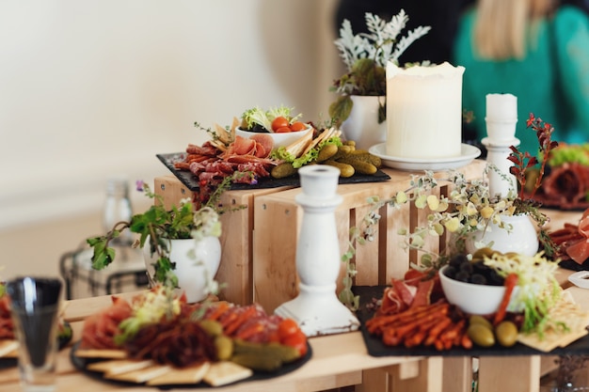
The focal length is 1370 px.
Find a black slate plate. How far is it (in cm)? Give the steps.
Location: (254, 377)
Opposite edges: (73, 366), (301, 366)
Size in the image = 301 − 73 = 228 px
Physical size ≈ 28.0 cm
Depth = focal length × physical size ÷ size in the image = 1370 × 28.0 ÷ 228 = 168.2 cm
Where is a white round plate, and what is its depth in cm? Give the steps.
Location: (427, 163)
Opposite edges: (371, 153), (480, 154)
Size in the image = √((480 − 371)² + (154 − 153)²) = 109 px
Physical size ≈ 16.6 cm
Depth = focal length × physical size ÷ size in the image = 1370 × 16.6 ÷ 109 = 208.6 cm
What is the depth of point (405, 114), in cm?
206.0
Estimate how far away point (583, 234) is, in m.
2.146
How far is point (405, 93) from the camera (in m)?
2.049
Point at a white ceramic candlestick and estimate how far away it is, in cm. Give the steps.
Location: (318, 257)
Opposite edges: (318, 164), (320, 334)
Size in the image = √((320 − 318)² + (334 − 164)²) = 170 px
Physical size ≈ 22.2 cm
Depth = focal length × physical size ÷ size in the image = 1370 × 22.2 ÷ 170 = 178.9 cm
